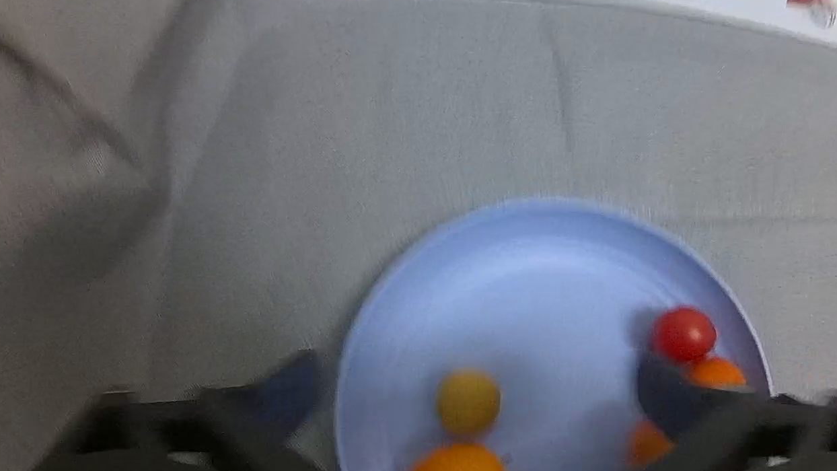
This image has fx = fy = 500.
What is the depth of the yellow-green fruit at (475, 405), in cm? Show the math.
Physical size ≈ 2.7 cm
Edges: (435, 405), (500, 405)
Apparent size = 500 − 435 = 65 px
Depth = focal length × physical size ÷ apparent size = 500 × 2.7 ÷ 65 = 20.8 cm
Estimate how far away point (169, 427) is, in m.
0.076
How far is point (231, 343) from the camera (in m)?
0.215
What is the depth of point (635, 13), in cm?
36.4
